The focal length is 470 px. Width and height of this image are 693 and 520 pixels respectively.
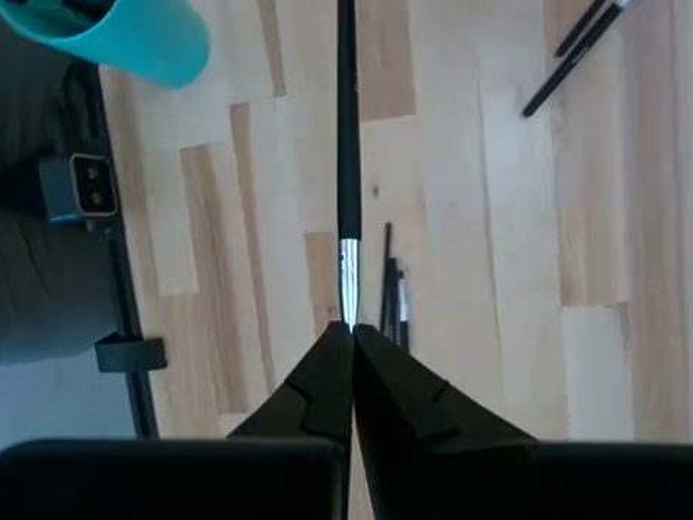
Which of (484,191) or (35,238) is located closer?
(484,191)

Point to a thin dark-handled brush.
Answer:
(348, 130)

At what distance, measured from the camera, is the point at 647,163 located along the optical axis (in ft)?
1.087

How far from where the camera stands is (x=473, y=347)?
35.4cm

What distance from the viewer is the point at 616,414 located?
0.353m

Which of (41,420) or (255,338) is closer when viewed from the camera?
(255,338)

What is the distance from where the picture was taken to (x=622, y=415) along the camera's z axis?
1.159 ft

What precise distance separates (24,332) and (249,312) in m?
0.451

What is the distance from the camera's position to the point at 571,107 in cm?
33.0

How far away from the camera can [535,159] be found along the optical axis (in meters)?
0.335

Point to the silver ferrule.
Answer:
(348,268)

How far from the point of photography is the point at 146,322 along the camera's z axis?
0.368 m

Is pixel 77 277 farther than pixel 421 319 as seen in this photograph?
Yes

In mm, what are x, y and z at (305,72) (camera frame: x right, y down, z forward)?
(-30, -134, 337)

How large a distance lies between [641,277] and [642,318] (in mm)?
29

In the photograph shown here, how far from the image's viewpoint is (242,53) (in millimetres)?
338

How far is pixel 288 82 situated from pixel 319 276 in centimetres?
14.2

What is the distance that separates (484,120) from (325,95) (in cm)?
11.1

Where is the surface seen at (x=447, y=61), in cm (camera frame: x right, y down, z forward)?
(6.8, -13.5, 33.1)
